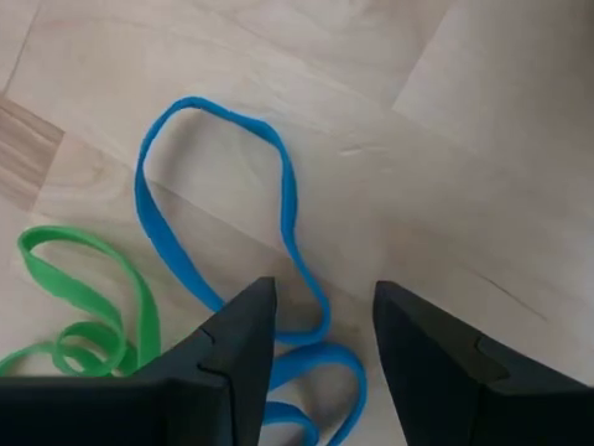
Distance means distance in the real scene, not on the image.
how far apart point column 484, row 195 and point column 430, row 201
=> 1.3 cm
Tell me the distance between the camera and point column 583, row 366.
=> 10.2 cm
Depth to point column 291, row 115, please.
=> 10.1 cm
How far is point column 234, row 115 away from point column 291, row 115?
=> 1.4 cm
Would point column 486, row 118 be more than 21 cm from the camera in this shot?
=> nope
Give the depth of point column 484, row 195 relative to the camera.
=> 9.9 cm
